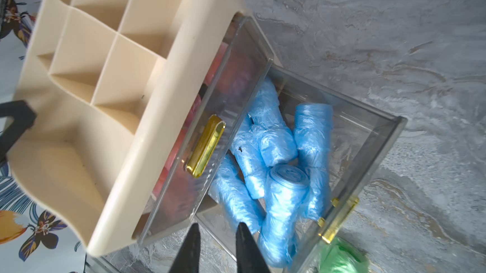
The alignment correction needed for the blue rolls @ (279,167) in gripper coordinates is 0.06 m right and 0.03 m down.
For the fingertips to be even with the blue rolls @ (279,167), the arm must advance 0.09 m.
